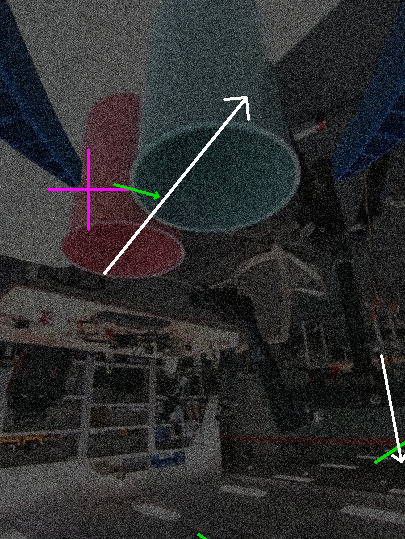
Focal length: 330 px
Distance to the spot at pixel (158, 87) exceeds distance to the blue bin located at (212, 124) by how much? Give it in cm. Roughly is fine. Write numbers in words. Five centimetres.
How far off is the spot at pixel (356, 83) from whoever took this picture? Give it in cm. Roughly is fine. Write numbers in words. One hundred thirty-nine centimetres.
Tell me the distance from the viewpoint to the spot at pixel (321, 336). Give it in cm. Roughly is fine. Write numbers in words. Five hundred seventy-four centimetres.
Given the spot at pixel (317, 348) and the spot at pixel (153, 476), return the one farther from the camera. The spot at pixel (153, 476).
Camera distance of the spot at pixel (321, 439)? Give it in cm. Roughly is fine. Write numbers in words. Six hundred seventy-eight centimetres.
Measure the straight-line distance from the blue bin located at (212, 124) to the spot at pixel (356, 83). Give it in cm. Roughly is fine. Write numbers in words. One hundred forty-six centimetres.
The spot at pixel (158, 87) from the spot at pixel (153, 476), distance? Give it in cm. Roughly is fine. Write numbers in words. Eight hundred nine centimetres.
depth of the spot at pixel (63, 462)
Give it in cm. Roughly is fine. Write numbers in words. Five hundred ninety-two centimetres.
